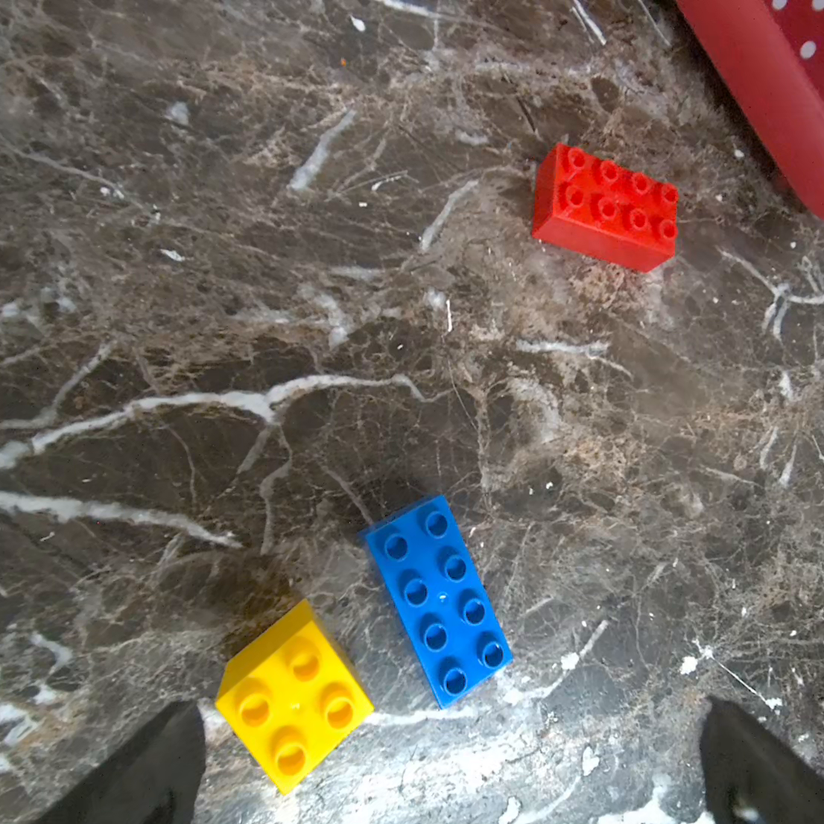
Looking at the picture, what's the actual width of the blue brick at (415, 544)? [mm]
30 mm

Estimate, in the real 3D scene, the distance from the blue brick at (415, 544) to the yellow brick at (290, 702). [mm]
60 mm

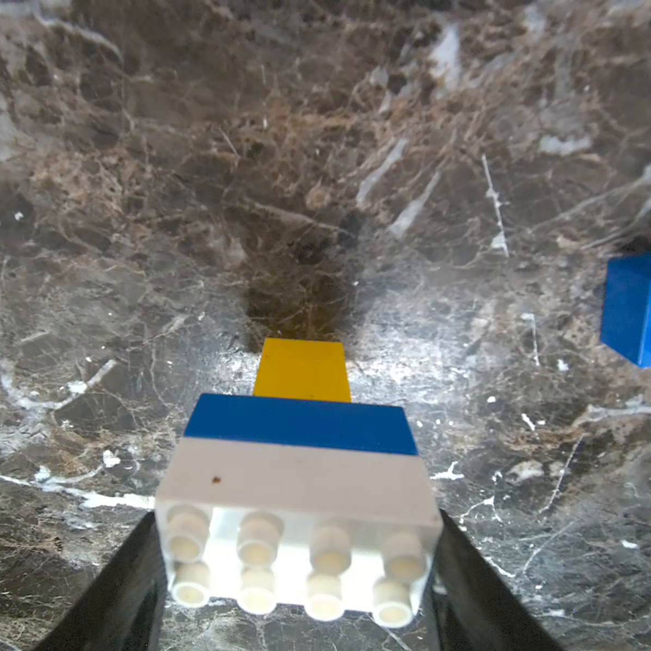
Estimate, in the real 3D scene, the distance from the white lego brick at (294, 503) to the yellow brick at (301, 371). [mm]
56 mm

